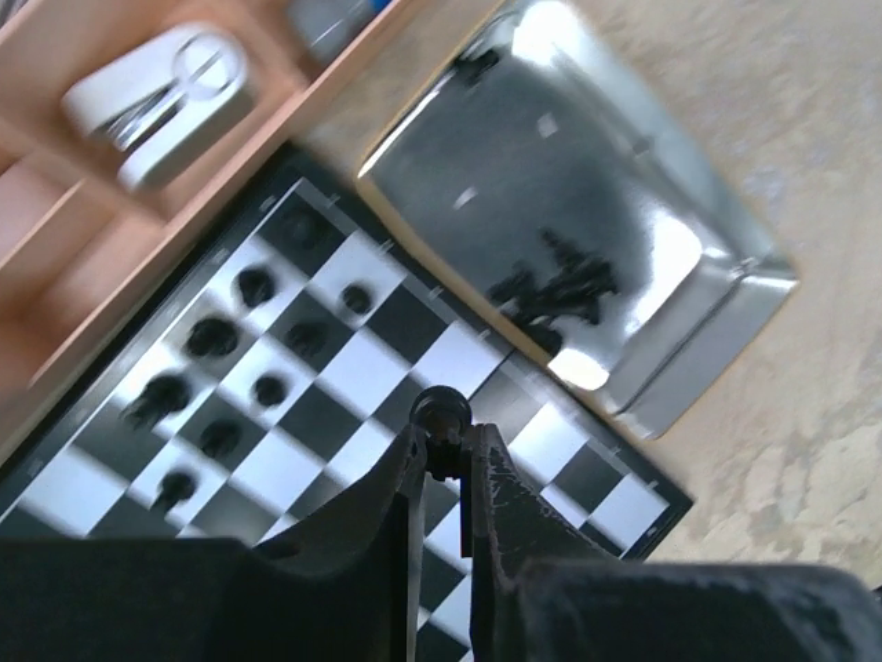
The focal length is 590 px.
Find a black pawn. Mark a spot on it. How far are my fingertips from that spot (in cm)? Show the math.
Where the fingertips would meet: pixel (455, 437), depth ≈ 14.8 cm
Black pawn: pixel (212, 344), depth ≈ 26.4 cm
Ahead = object depth − fingertip depth = 26.4 − 14.8 = 11.6 cm
Right of the fingertips ≈ -11.5 cm
Down from the fingertips ≈ -2.2 cm
Distance = √(ahead² + right² + down²) = √(11.6² + (-11.5)² + (-2.2)²) = 16.5 cm
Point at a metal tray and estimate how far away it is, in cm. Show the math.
Position in the image: (536, 145)
Opposite edges: (445, 72), (731, 359)
Span in pixels = √((731 − 445)² + (359 − 72)²) = 405 px
Physical span ≈ 20.5 cm
Distance = focal length × physical span ÷ span in pixels = 590 × 20.5 ÷ 405 = 29.9 cm
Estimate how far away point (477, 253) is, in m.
0.30
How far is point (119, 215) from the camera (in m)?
0.25
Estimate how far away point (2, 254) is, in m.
0.22
